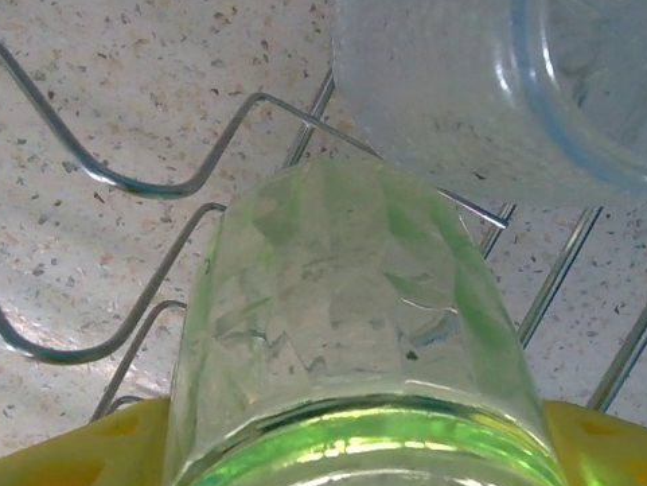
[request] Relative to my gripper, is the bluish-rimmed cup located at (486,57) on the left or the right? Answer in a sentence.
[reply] The answer is right.
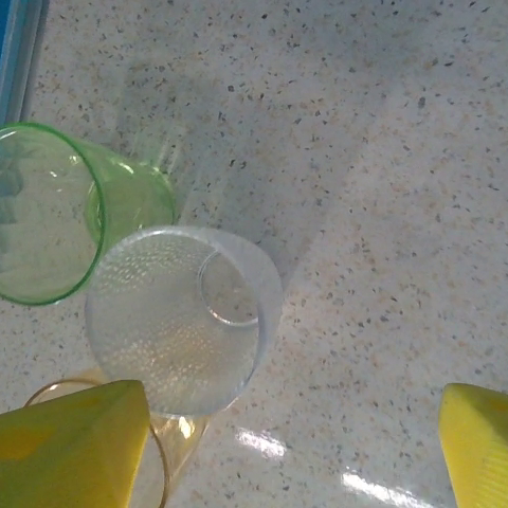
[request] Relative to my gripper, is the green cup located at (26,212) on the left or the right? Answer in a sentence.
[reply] The answer is left.
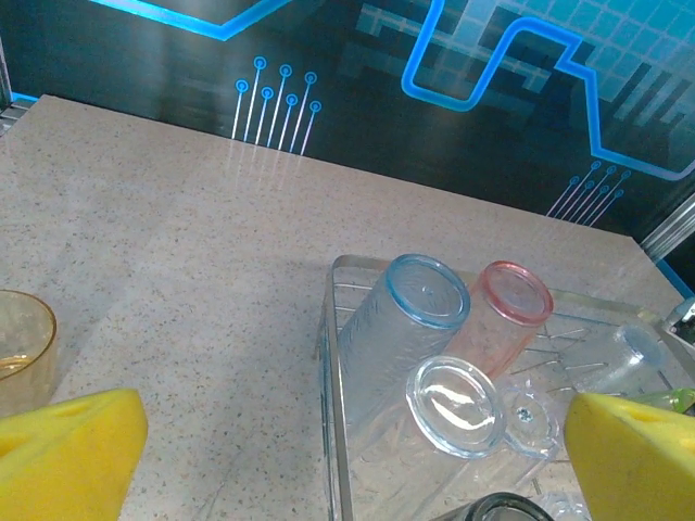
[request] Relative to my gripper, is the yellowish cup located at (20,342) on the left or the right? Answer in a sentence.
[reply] The answer is left.
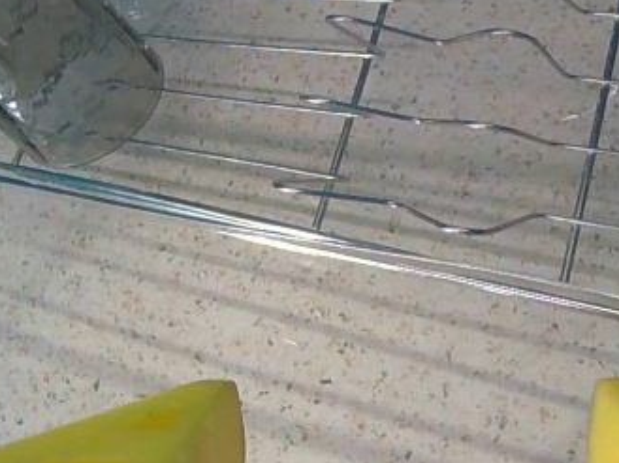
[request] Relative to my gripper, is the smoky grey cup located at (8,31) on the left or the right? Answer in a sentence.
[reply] The answer is left.
